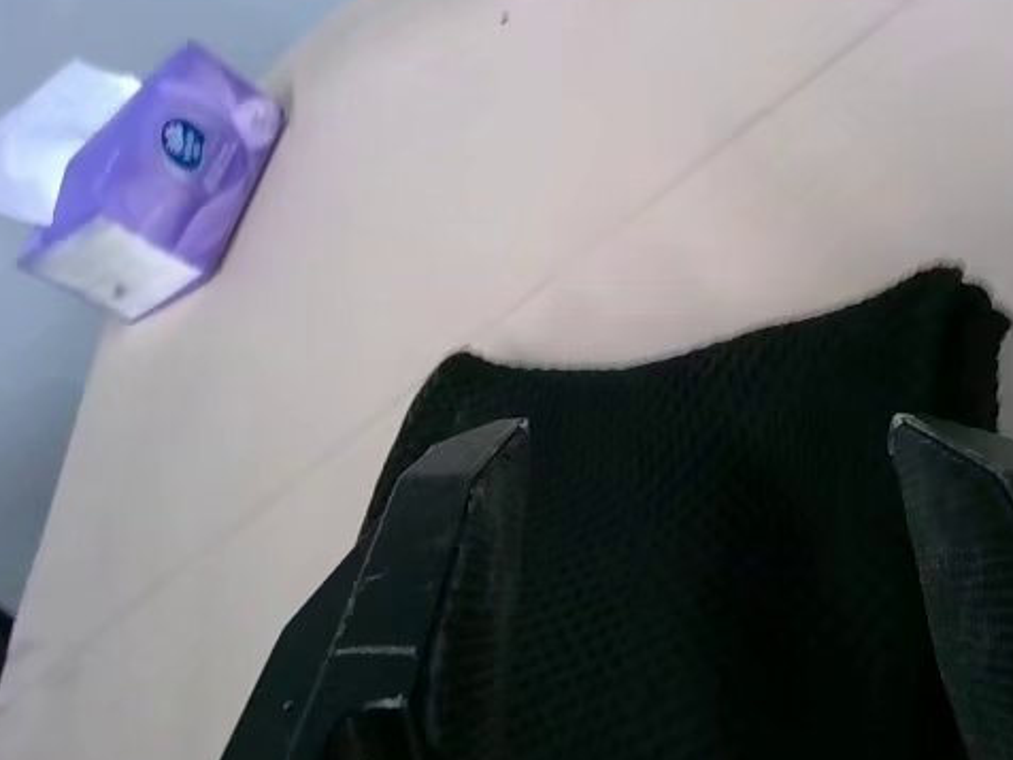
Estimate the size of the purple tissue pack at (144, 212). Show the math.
Real span ≈ 15.1 cm
Edges: (98, 303), (220, 64)
Span in pixels = √((220 − 98)² + (303 − 64)²) = 268 px
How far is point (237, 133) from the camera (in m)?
0.465
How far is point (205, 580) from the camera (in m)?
0.295
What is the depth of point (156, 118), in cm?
43.6
